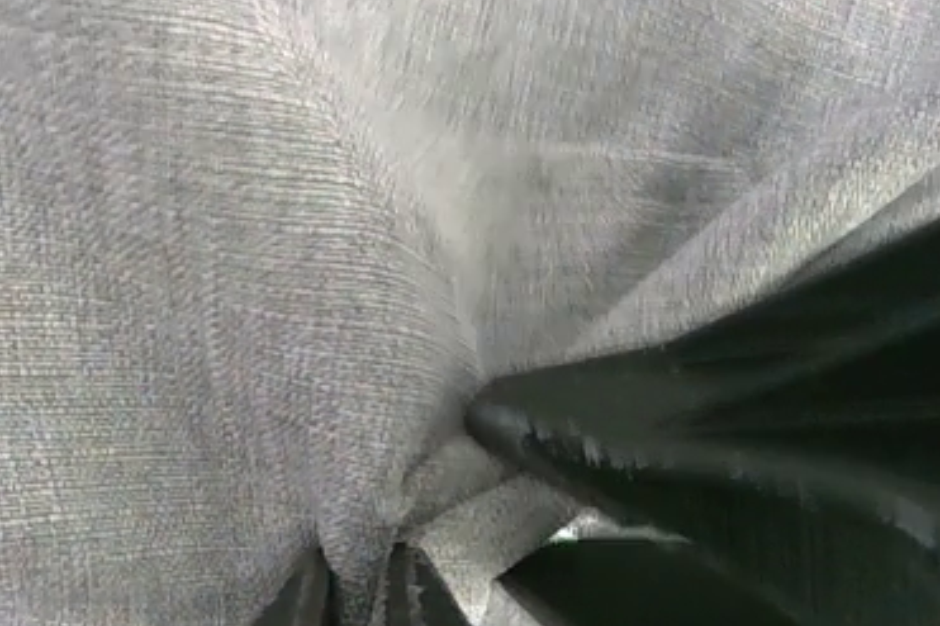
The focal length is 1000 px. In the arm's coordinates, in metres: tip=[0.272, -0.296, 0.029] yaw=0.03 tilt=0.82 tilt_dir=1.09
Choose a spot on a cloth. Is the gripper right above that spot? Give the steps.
Cloth: at (105, 198)
Going straight down, the gripper lands at: (358, 574)
Gap right in the picture ≈ -0.031 m
Gap up in the picture ≈ 0.055 m
Picture right, in the arm's axes = (cos(yaw), sin(yaw)) = (cos(0.03), sin(0.03)) = (1.000, 0.030)
Picture up, in the arm's axes = (-sin(yaw), cos(yaw)) = (-0.030, 1.000)
Move = gap right · picture right + gap up · picture up = -0.031 · (1.000, 0.030) + 0.055 · (-0.030, 1.000) = (-0.033, 0.054) m
Target = tip + move = (0.272, -0.296) + (-0.033, 0.054) = (0.239, -0.242) m
Distance to move = √((-0.033)² + 0.054²) = 0.063 m
Lined up (within 0.02 m)? 0.063 ≥ 0.02, so no
